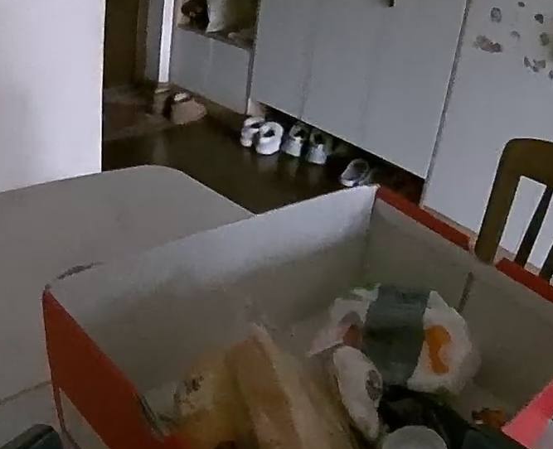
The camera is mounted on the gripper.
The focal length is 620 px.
the spot at pixel (x=39, y=215) camera depth: 0.58 meters
the spot at pixel (x=85, y=67) vs the spot at pixel (x=145, y=53) farther: The spot at pixel (x=145, y=53)
line length the spot at pixel (x=39, y=215) to the spot at pixel (x=482, y=304): 0.42 meters
